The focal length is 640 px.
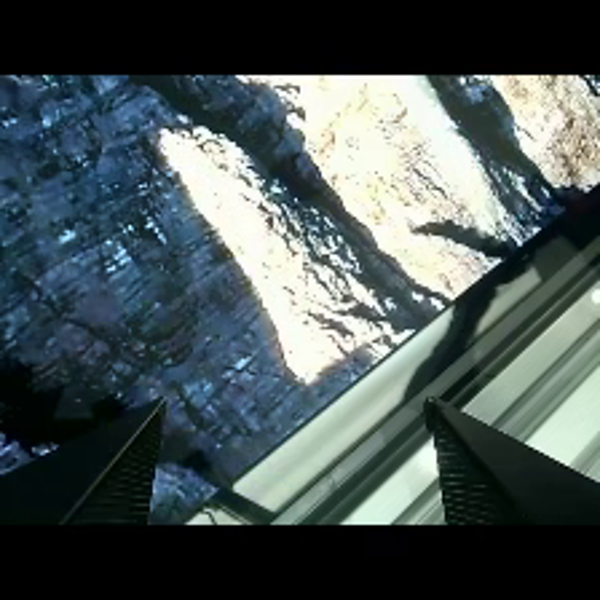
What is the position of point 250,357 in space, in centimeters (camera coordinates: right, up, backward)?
(-1.8, -2.8, -38.7)

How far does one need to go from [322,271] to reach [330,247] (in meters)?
0.017

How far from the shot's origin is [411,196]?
444 millimetres

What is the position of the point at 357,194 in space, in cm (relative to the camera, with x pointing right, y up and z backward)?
(5.2, 7.7, -42.8)

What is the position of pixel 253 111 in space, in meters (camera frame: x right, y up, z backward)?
(-0.017, 0.126, -0.406)

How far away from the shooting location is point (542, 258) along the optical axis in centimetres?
48.2

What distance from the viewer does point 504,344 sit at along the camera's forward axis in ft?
1.510

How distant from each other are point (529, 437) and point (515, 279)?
0.374ft

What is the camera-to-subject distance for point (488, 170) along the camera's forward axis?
472mm

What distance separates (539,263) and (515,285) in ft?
0.096

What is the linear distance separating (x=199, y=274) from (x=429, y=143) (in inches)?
7.73

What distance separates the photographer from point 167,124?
15.09 inches

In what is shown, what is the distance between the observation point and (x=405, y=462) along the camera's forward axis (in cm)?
42.0

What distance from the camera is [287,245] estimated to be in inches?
15.91

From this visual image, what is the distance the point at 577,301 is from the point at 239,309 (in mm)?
271

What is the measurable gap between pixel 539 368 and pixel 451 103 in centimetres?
20.3

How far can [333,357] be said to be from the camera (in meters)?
0.408

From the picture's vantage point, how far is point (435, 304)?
0.441 m
